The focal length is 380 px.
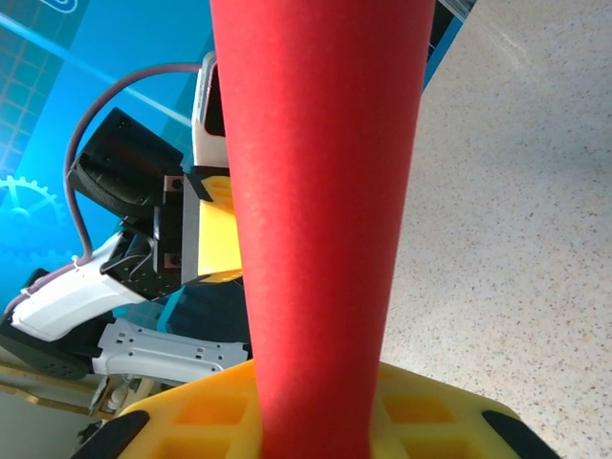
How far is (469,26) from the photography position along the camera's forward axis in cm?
71.4

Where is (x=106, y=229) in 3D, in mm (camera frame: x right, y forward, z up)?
(-376, 697, 6)

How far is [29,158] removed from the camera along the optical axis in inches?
25.71

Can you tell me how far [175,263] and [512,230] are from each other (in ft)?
1.24

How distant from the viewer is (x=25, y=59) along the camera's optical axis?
0.61m

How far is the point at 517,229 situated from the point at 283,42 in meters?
0.45

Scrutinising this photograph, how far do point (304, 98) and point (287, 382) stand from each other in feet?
0.12

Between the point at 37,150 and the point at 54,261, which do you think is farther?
the point at 54,261

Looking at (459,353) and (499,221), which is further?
(499,221)

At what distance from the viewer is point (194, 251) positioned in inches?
6.94

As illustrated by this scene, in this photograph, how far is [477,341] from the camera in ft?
1.33

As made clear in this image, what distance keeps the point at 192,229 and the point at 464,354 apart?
0.36 meters

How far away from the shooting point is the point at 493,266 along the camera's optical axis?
431mm

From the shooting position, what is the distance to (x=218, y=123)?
21.9cm

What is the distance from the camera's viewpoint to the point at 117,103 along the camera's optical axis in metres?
0.66

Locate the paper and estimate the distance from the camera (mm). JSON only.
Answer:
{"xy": [320, 191], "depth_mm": 45}

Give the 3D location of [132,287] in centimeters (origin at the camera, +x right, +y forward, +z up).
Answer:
(-16.1, 34.4, -5.0)

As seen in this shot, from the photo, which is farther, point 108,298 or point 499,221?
point 499,221
